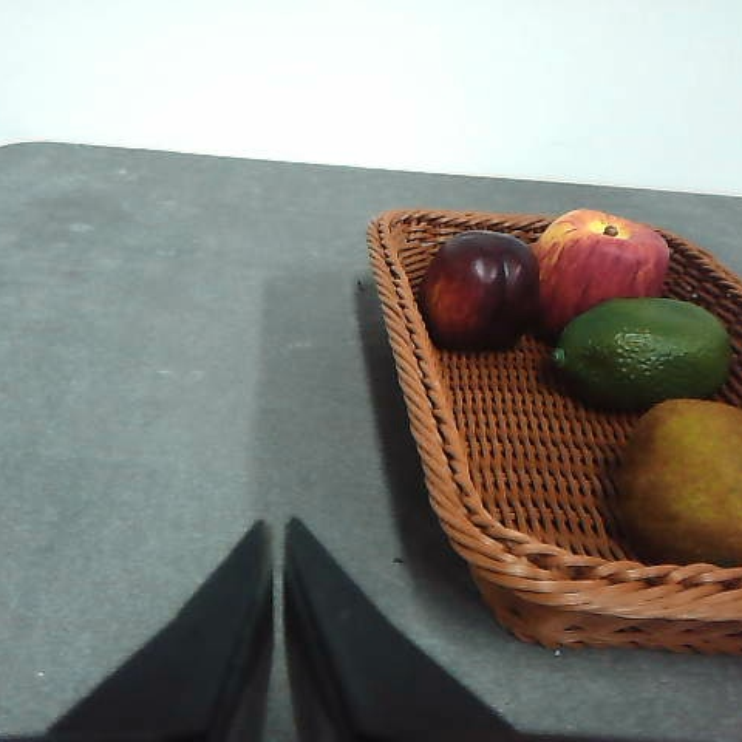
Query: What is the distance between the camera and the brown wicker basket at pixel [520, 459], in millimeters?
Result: 313 mm
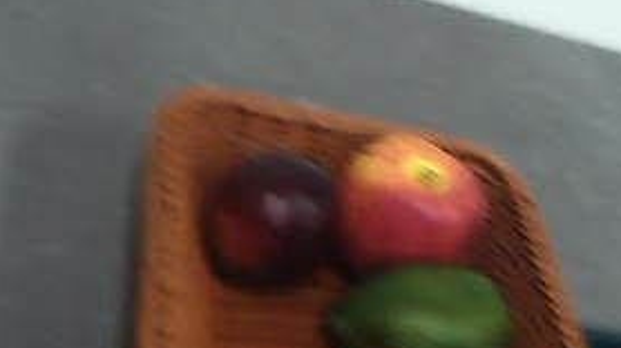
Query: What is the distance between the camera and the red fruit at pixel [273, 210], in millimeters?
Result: 444 mm
